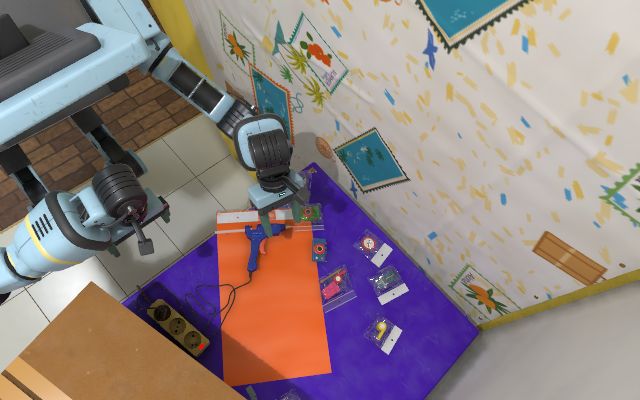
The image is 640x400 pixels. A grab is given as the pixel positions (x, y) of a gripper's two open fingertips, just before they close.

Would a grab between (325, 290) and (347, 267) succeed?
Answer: No

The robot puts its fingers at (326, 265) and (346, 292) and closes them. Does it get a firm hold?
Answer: Yes

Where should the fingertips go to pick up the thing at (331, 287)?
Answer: [[320, 271], [339, 301]]

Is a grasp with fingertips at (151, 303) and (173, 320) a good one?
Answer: Yes

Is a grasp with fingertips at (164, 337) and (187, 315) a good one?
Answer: Yes

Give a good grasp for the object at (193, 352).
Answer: [[167, 339], [189, 316]]

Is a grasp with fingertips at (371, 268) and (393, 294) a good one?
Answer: Yes

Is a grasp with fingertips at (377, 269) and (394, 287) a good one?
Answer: Yes

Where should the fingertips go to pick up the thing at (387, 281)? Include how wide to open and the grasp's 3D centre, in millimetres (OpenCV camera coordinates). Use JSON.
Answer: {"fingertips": [[380, 265], [390, 288]], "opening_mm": 65, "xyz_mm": [169, 198, 1160]}

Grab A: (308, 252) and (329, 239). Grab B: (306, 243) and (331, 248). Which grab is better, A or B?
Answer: B

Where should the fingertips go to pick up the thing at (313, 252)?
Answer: [[307, 248], [330, 250]]

